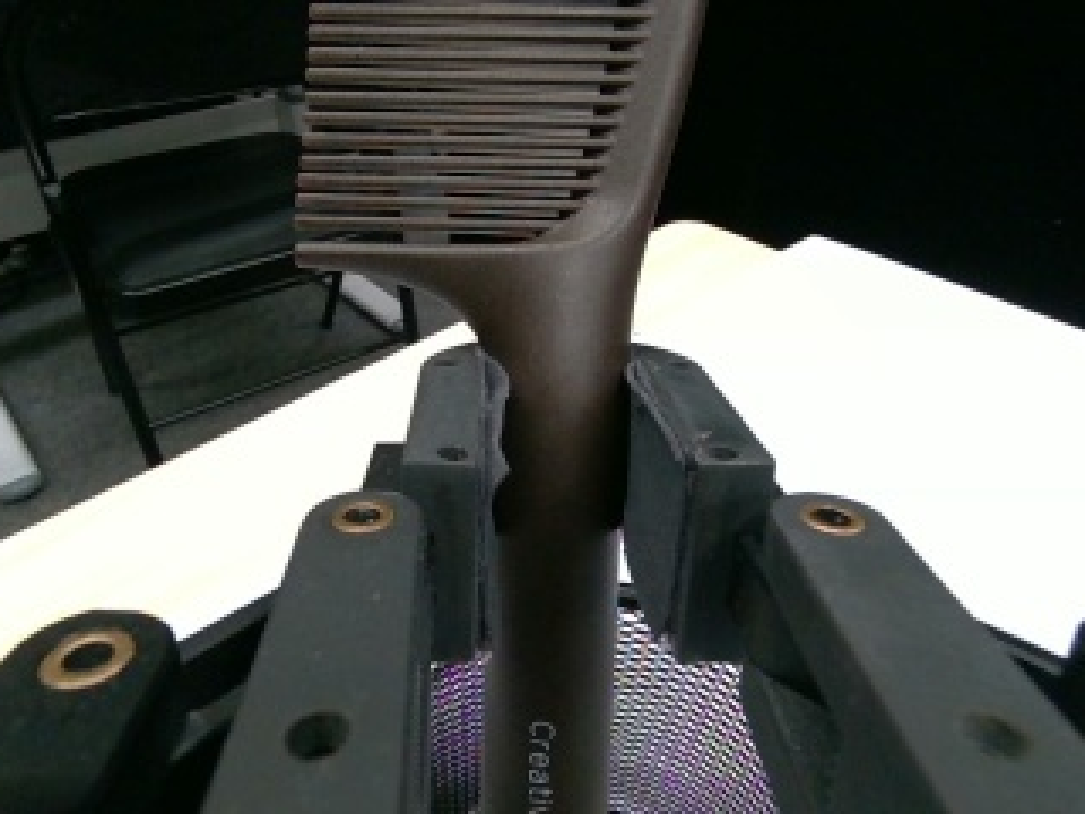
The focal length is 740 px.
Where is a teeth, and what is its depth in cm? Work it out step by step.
Pixel: (466, 93)
Opposite edges: (306, 120), (618, 120)
Size in the image = 618 - 306 = 312 px
True size ≈ 4.2 cm
Distance from the camera = focal length × true size / size in the image = 740 × 4.2 / 312 = 10.0 cm
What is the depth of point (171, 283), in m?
0.903
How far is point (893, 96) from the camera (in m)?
1.005
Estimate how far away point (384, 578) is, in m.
0.065
